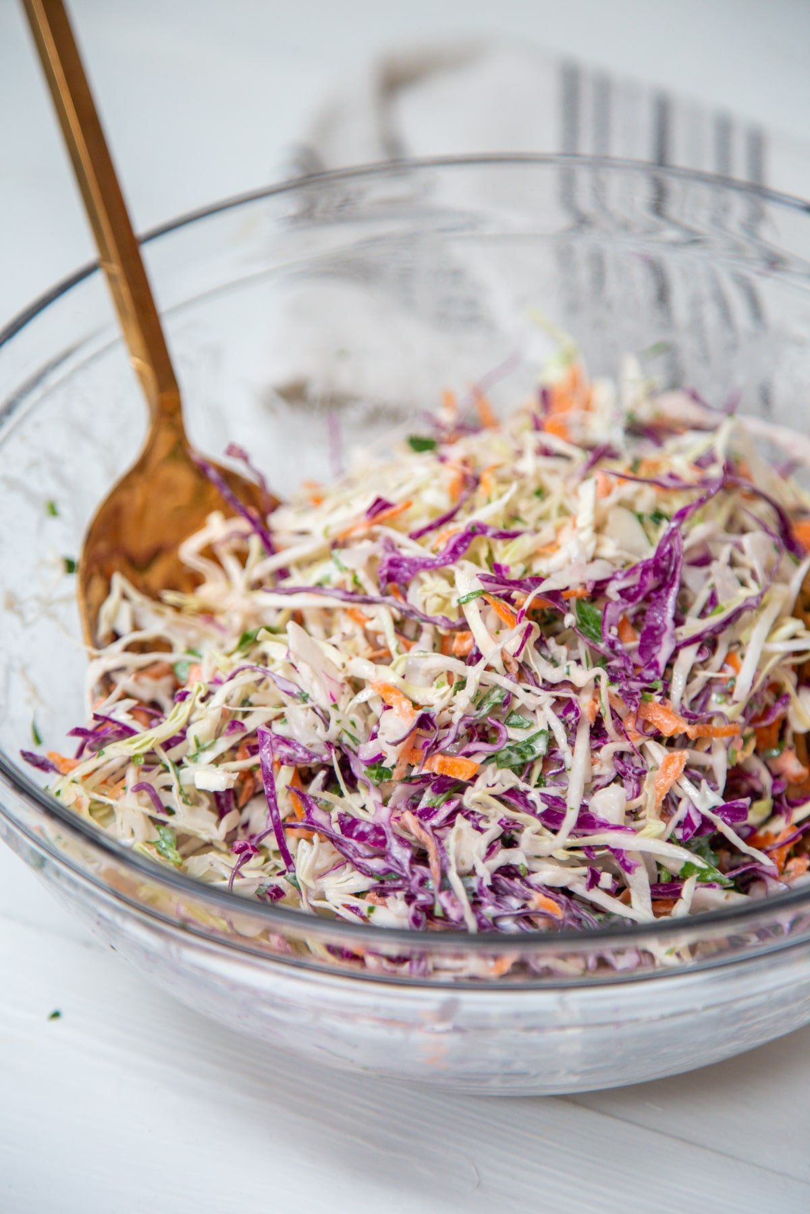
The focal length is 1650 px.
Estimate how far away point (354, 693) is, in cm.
50.2
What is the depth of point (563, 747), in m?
0.474
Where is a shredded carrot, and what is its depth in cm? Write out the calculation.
Position in the image: (679, 724)
Endpoints: (638, 711), (734, 736)
Apparent size = √((734 - 638)² + (736 - 711)²) = 99 px
Real size ≈ 2.9 cm
Depth = focal length · real size / apparent size = 1650 · 2.9 / 99 = 48.3 cm
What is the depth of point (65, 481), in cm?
60.0
